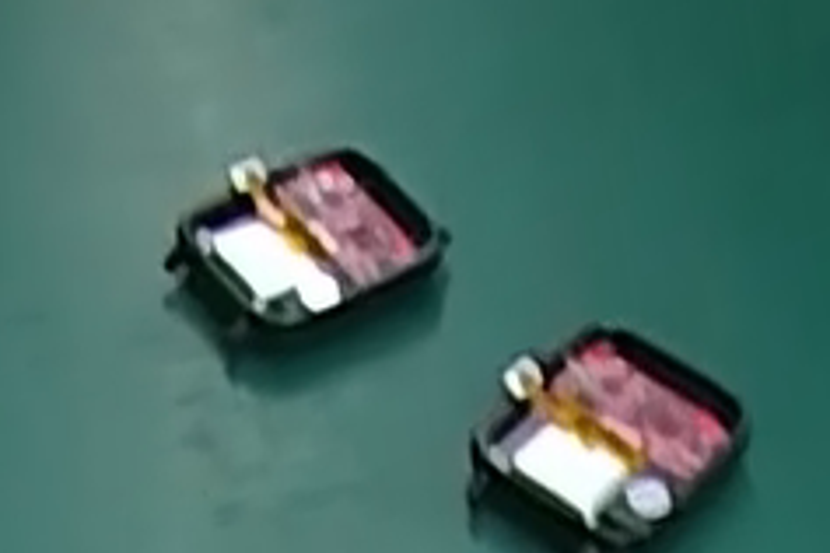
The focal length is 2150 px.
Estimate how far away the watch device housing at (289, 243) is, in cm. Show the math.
Edge pixels: (226, 332), (387, 171)
Physical size: about 4.3 cm
Size in pixels = sqrt((387 - 226)^2 + (332 - 171)^2) = 228 px
Distance from the camera = focal length * physical size / size in pixels = 2150 * 4.3 / 228 = 40.5 cm
